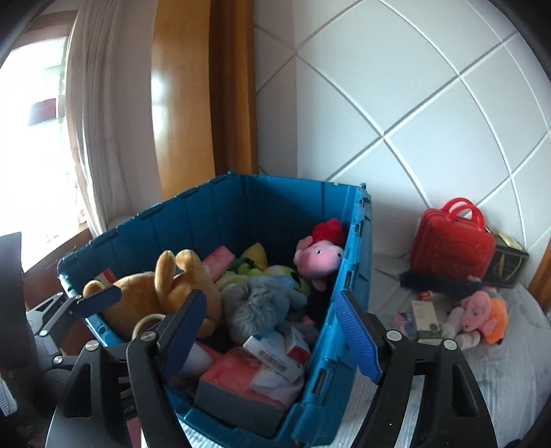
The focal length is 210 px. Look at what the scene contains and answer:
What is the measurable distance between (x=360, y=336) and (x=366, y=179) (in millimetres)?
678

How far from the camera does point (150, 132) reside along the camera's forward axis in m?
0.85

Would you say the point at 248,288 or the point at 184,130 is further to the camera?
the point at 184,130

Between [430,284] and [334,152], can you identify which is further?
[334,152]

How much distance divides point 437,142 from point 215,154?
2.456 ft

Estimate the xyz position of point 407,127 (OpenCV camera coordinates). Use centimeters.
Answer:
(43.5, -33.8, 52.0)

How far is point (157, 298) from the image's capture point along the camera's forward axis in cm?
22.6

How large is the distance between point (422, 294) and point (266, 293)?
515 millimetres

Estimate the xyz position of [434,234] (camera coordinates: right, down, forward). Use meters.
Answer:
(0.481, 0.007, 0.496)

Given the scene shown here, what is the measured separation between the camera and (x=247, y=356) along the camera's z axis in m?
0.21

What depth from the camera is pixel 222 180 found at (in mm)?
567

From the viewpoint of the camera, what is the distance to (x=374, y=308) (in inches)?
20.00

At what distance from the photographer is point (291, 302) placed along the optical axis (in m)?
0.31

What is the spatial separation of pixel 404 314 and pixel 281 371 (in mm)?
426

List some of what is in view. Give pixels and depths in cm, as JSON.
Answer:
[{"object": "pink pig", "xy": [319, 255], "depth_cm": 42.3}, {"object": "pink pack", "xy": [248, 376], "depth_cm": 18.1}, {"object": "little box", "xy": [276, 352], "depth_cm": 20.4}, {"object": "grey fluffy toy", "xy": [258, 303], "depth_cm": 23.8}, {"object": "white box", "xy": [425, 321], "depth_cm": 40.6}, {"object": "red bag", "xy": [451, 245], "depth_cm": 46.9}]

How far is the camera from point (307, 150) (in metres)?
0.68

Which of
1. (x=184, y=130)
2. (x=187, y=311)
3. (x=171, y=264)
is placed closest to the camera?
(x=187, y=311)

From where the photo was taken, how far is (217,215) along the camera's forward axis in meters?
0.56
